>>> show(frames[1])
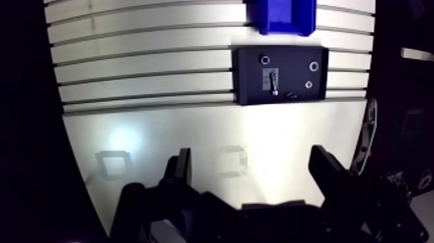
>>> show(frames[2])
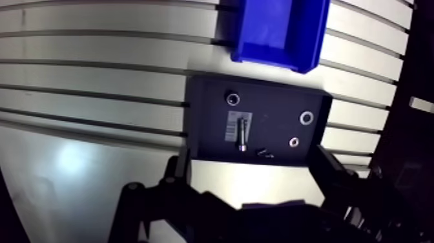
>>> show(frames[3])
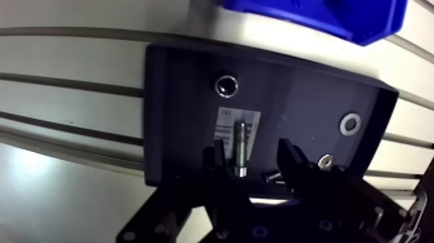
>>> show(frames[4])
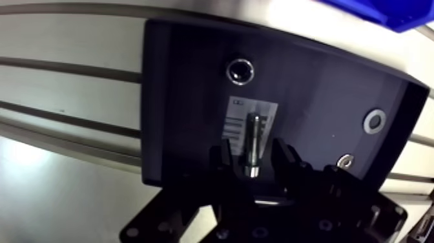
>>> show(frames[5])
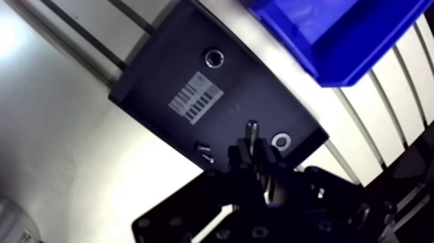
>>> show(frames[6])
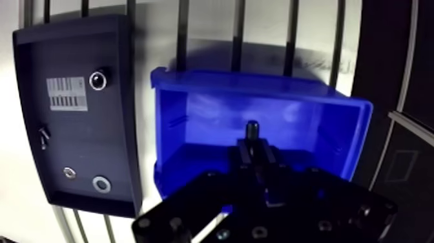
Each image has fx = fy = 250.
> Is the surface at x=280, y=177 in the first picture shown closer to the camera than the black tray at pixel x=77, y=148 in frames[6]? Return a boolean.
false
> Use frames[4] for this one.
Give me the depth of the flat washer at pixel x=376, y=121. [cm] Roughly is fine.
18
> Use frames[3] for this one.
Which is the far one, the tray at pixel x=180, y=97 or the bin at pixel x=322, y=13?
tray
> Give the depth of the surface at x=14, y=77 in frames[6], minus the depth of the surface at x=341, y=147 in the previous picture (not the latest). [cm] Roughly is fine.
-8
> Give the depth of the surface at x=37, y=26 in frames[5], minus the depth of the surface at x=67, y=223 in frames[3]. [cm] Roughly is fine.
-7
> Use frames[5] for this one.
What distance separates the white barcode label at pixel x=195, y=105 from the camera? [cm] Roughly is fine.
26
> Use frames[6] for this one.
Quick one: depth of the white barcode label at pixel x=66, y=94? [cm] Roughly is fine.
23
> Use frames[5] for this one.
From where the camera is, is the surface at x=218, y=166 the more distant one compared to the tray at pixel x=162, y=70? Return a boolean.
true
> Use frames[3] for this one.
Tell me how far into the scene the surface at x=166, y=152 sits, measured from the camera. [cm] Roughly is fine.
23
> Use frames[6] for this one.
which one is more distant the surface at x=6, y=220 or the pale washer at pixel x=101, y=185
surface at x=6, y=220
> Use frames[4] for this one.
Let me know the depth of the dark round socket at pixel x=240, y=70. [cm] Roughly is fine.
16
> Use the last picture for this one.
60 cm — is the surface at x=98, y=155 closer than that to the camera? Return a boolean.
true
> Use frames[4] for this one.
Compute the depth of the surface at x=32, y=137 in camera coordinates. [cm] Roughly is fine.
21
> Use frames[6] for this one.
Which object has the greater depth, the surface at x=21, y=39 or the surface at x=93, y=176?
surface at x=93, y=176
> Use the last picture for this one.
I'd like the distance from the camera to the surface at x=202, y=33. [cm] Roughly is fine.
21
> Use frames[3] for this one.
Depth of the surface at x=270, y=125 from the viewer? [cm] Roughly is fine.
21
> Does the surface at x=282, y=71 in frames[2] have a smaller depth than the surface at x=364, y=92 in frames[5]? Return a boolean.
false
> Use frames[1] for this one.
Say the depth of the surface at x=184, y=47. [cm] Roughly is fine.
51
